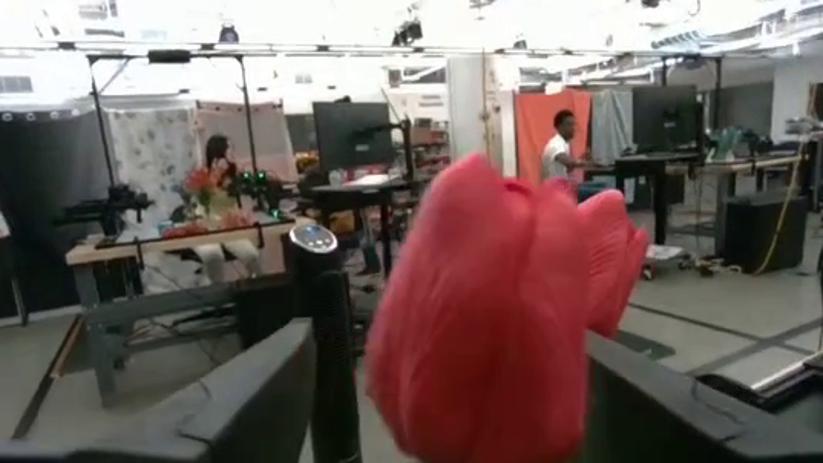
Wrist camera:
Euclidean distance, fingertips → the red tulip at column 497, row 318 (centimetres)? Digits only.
3.3
